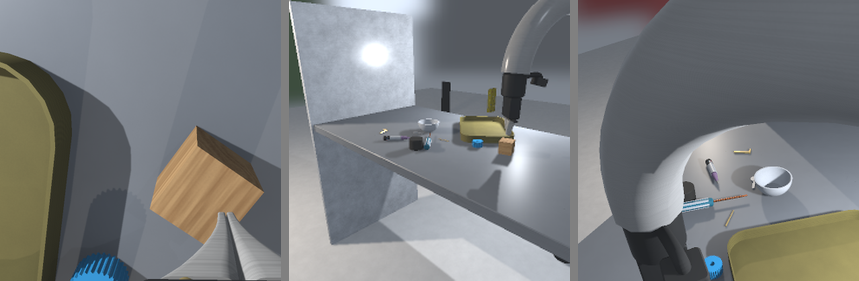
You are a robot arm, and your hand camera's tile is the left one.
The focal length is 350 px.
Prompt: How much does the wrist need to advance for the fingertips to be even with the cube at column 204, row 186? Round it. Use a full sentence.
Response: The cube at column 204, row 186 lies ahead of the gripper tips, along the gripper axis, by 2 centimetres.

